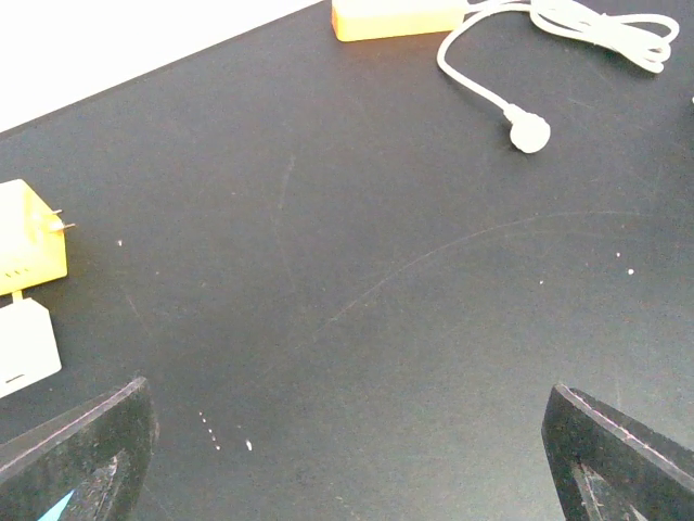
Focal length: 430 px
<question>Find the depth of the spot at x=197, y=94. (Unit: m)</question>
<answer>0.458</answer>
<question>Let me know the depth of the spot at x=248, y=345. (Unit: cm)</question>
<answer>31.7</answer>
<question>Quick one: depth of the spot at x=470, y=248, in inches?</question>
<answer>14.3</answer>
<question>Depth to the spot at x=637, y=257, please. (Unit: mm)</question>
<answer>362</answer>
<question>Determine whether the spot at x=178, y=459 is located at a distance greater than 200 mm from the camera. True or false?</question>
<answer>True.</answer>
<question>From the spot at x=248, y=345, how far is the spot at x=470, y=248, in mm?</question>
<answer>199</answer>
